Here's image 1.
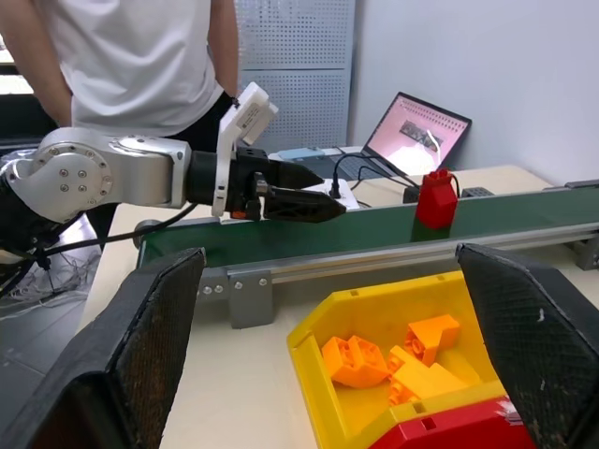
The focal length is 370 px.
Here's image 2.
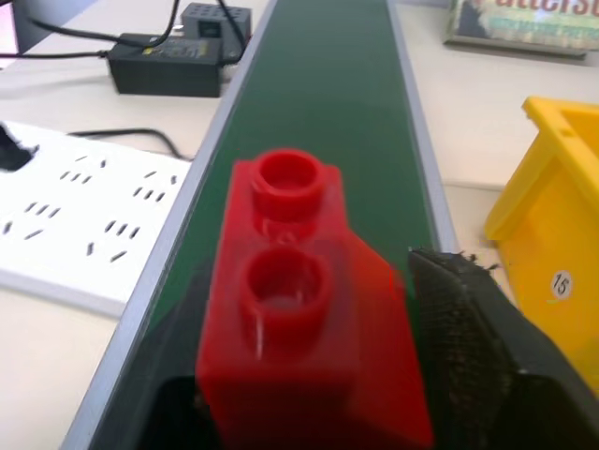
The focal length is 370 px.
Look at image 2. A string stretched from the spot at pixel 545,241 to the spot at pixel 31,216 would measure 23.7 cm.
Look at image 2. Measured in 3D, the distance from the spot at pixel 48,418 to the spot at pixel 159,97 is 25.1 cm.
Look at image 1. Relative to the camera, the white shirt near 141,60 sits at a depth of 76.8 cm.
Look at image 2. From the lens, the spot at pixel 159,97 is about 30.6 cm away.
